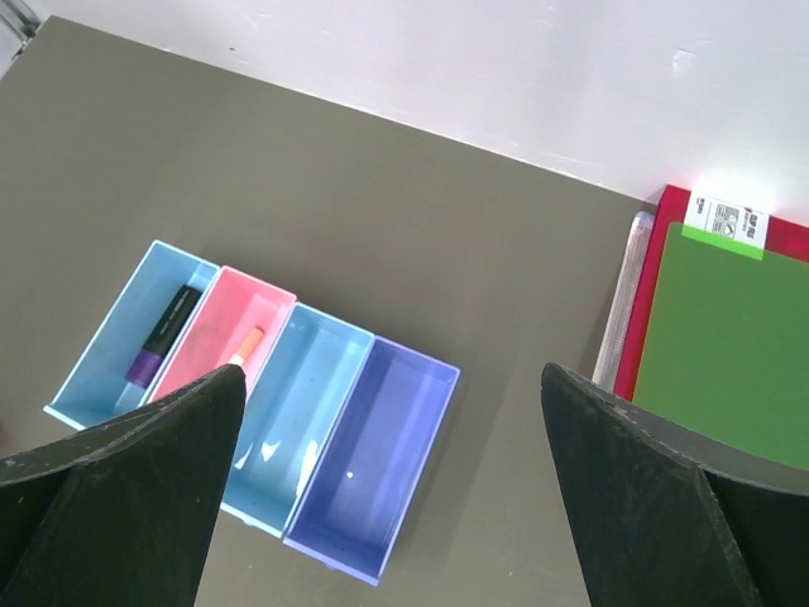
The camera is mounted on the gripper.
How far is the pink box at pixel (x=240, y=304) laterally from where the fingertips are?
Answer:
6 inches left.
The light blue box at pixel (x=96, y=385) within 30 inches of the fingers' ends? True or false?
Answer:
True.
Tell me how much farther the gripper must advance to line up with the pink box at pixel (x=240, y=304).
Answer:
Approx. 9 inches.
